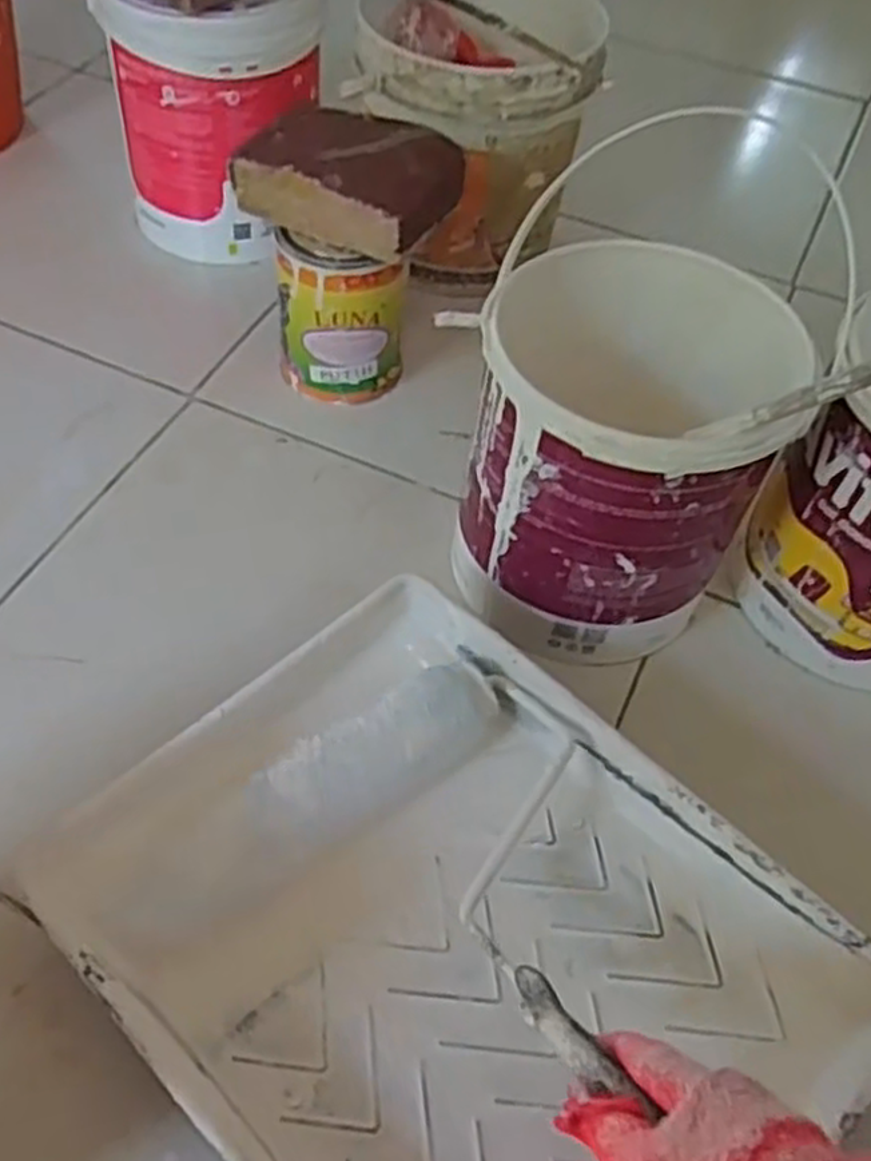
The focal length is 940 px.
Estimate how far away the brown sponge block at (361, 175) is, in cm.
65.9
